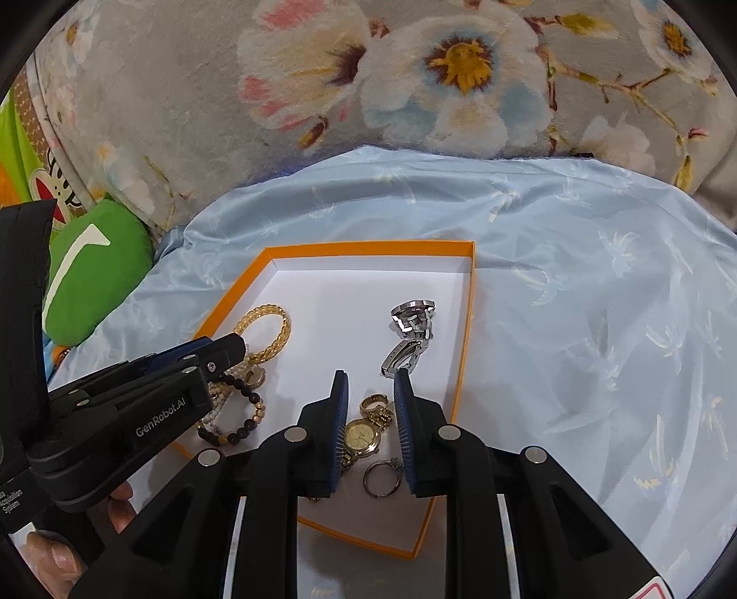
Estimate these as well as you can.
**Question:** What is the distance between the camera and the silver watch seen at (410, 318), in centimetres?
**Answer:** Roughly 19 cm.

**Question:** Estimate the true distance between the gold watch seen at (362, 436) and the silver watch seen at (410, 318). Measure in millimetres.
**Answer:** Roughly 84 mm.

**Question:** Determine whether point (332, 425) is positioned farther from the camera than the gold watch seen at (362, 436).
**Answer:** Nope.

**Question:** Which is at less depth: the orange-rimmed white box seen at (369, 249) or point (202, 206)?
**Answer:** The orange-rimmed white box seen at (369, 249).

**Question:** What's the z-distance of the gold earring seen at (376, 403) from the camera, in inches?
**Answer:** Roughly 6 in.

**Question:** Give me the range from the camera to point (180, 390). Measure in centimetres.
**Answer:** Roughly 9 cm.

